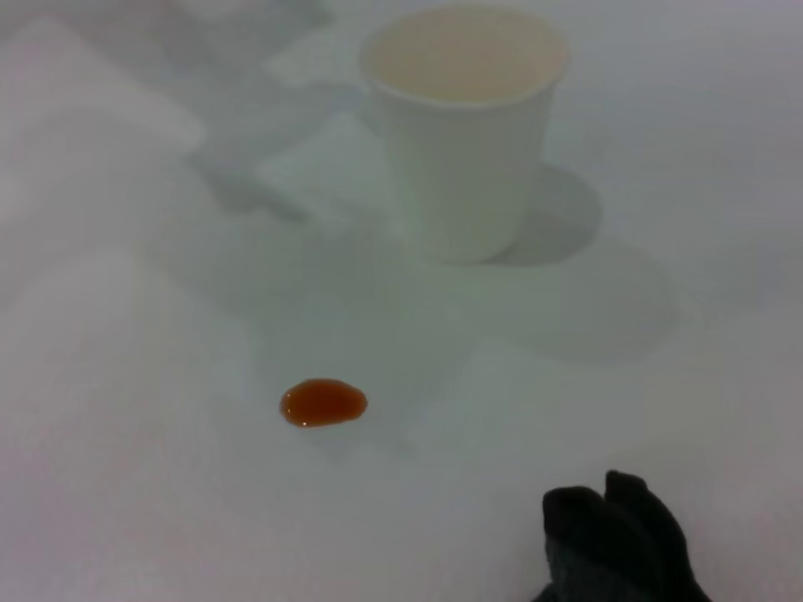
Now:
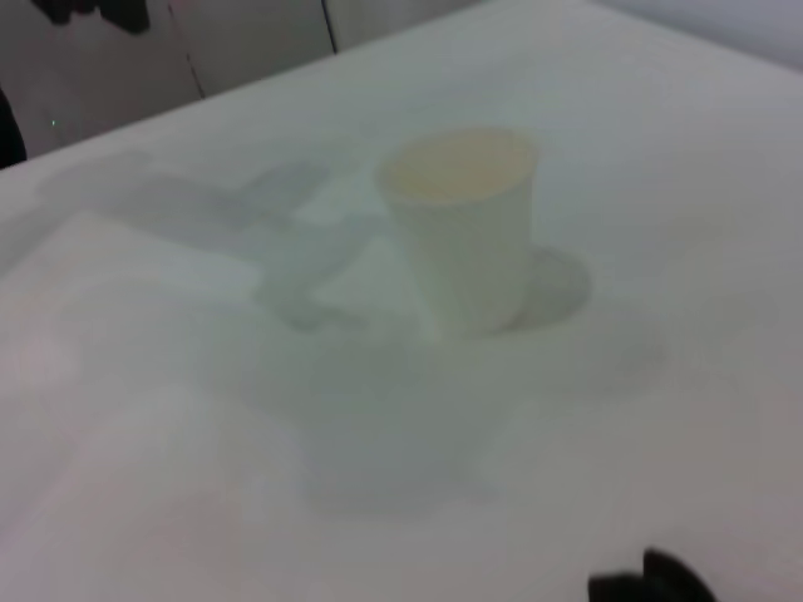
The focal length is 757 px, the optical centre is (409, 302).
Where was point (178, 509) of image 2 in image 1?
[79, 428]
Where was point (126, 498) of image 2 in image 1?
[21, 404]
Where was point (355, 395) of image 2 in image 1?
[305, 318]
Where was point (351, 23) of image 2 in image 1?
out of view
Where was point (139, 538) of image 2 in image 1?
[30, 457]
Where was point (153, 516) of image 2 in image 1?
[49, 431]
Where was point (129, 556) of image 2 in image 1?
[15, 477]
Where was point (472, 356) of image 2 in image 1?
[447, 290]
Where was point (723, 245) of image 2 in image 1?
[757, 195]
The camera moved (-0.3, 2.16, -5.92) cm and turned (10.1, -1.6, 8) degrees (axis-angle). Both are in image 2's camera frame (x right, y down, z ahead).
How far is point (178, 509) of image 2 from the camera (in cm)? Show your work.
In image 1: (79, 428)
Lens distortion: small
With the camera's turn undone = (79, 428) rotated by (-10.1, 1.6, -8) degrees = (119, 614)
Disparity in y = 614 - 509 = 105 px
Pixels from centre = 614 - 302 = 312 px
Depth = (focal length * move down - pixels from centre * move ahead) / disparity = (757 * 2.16 - 312 * (-5.92)) / 105 = (1635.12 - (-1847.04)) / 105 = 3482.16 / 105 = 33.2 cm
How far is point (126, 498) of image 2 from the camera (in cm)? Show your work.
In image 1: (21, 404)
Lens distortion: small
With the camera's turn undone = (21, 404) rotated by (-10.1, 1.6, -8) degrees = (58, 596)
Disparity in y = 596 - 498 = 98 px
Pixels from centre = 596 - 302 = 294 px
Depth = (focal length * move down - pixels from centre * move ahead) / disparity = (757 * 2.16 - 294 * (-5.92)) / 98 = (1635.12 - (-1740.48)) / 98 = 3375.6 / 98 = 34.4 cm
